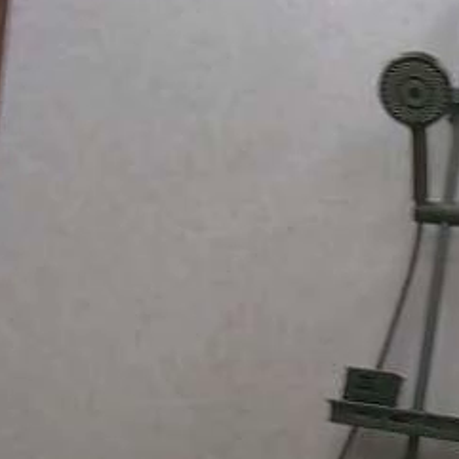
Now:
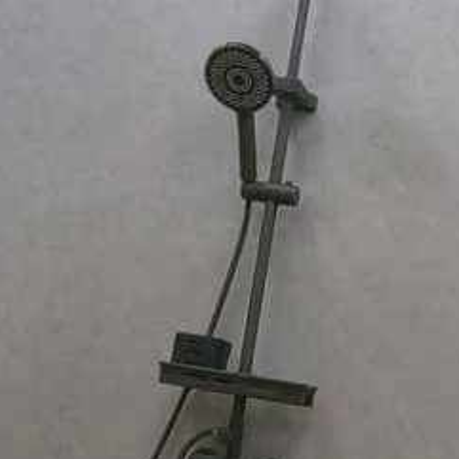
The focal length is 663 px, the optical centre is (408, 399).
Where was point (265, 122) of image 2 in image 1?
[437, 138]
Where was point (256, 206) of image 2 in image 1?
[428, 229]
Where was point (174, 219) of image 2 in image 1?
[338, 248]
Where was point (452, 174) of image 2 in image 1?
out of view
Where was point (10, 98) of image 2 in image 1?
[174, 134]
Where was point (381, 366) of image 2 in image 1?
out of view
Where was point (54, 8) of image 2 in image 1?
[217, 42]
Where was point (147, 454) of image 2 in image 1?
out of view
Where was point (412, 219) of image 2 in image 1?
out of view
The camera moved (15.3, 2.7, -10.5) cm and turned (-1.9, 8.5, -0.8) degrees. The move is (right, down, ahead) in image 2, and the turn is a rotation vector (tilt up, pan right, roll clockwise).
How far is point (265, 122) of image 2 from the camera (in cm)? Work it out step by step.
Same point in image 1: (437, 138)
Lens distortion: small
Without the rotation = (437, 138) rotated by (1.9, -8.5, 0.8) degrees = (342, 111)
Disparity in x = 342 − 265 = 77 px
Pixels from centre = 342 − 408 = -66 px
Depth = (focal length × move right − pixels from centre × move ahead) ÷ disparity = (663 × 15.3 − (-66) × (-10.5)) ÷ 77 = (10143.9 − 693) ÷ 77 = 9450.9 ÷ 77 = 122.7 cm
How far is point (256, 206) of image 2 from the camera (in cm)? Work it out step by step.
Same point in image 1: (428, 229)
Lens distortion: small
Without the rotation = (428, 229) rotated by (1.9, -8.5, 0.8) degrees = (332, 204)
Disparity in x = 332 − 256 = 76 px
Pixels from centre = 332 − 408 = -76 px
Depth = (focal length × move right − pixels from centre × move ahead) ÷ disparity = (663 × 15.3 − (-76) × (-10.5)) ÷ 76 = (10143.9 − 798) ÷ 76 = 9345.9 ÷ 76 = 123.0 cm
